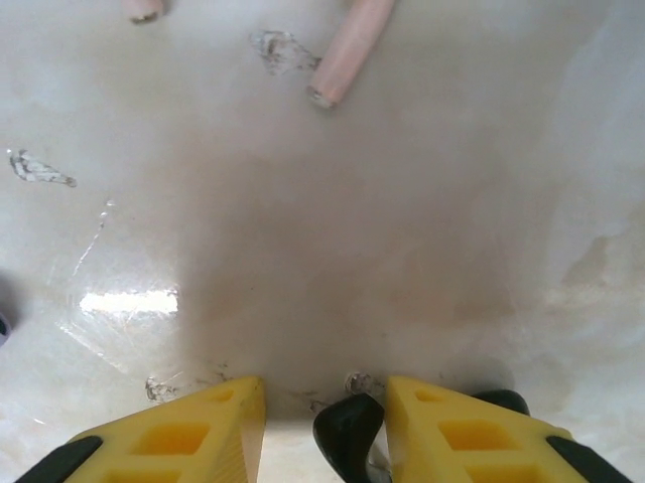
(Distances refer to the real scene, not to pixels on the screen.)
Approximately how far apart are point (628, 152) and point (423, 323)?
53mm

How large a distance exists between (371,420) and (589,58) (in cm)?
8.5

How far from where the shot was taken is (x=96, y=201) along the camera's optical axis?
77 millimetres

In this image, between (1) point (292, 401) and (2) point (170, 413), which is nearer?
(2) point (170, 413)

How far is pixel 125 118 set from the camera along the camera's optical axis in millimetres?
72

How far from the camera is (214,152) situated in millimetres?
74

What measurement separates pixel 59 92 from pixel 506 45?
0.080 m

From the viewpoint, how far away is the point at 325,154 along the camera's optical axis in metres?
0.075

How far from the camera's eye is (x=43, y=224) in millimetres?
78

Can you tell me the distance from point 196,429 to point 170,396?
25 mm

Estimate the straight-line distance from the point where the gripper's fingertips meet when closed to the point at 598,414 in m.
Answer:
0.068

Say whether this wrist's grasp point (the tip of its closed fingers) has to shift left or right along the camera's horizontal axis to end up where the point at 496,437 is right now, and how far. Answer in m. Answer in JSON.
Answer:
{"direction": "right", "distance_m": 0.030}

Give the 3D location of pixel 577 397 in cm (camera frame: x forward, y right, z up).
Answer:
(9.5, 6.2, -3.7)

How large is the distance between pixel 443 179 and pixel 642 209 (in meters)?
0.043

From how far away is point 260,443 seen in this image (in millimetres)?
92

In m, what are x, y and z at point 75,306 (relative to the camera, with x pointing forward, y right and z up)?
(0.084, -0.053, -0.013)

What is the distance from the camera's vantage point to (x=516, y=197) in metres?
0.079

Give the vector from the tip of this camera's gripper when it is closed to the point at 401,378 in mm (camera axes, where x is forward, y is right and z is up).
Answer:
(-6, 17, 6)

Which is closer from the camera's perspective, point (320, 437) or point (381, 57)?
point (381, 57)

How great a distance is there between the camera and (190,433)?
7.1 centimetres

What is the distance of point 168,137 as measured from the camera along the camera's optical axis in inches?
2.89

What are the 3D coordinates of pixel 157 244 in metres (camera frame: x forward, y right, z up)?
(0.080, -0.033, 0.000)

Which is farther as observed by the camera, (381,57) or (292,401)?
(292,401)

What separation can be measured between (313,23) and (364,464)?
0.094 metres
